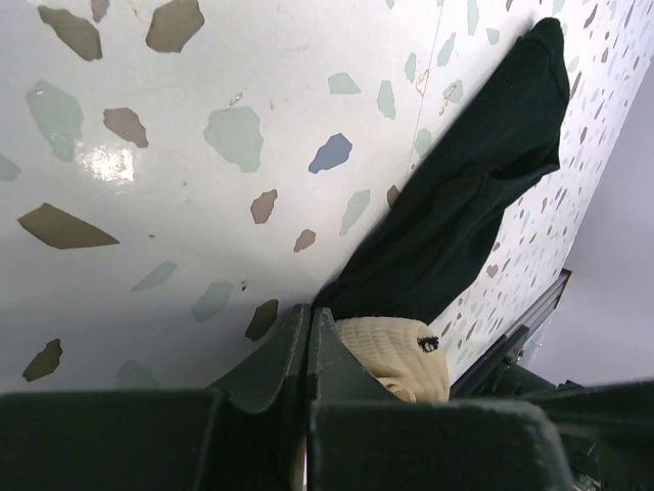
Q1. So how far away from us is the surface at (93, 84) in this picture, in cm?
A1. 7.5cm

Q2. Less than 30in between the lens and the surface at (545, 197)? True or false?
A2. true

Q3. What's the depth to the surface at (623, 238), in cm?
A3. 59.4cm

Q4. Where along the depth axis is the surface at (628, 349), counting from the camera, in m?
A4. 0.631m

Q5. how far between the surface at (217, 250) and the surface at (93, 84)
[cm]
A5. 5.0cm

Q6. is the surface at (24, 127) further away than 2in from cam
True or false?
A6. true

